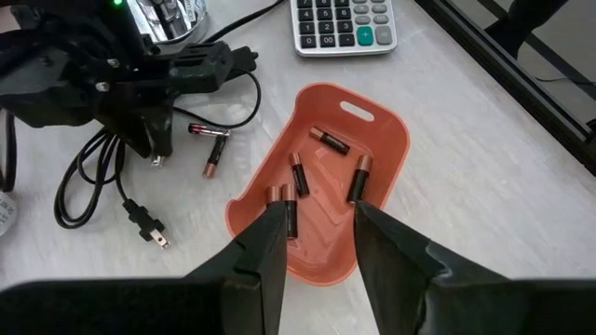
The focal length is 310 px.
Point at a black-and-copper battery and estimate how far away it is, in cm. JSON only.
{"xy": [365, 161], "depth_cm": 29.0}
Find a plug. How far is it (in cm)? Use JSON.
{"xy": [152, 227], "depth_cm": 26.0}
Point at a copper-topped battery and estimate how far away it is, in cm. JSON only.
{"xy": [299, 173], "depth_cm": 28.5}
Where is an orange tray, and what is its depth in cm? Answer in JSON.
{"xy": [321, 252], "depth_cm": 26.8}
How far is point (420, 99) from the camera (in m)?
0.334
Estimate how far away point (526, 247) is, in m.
0.281
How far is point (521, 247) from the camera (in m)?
0.280
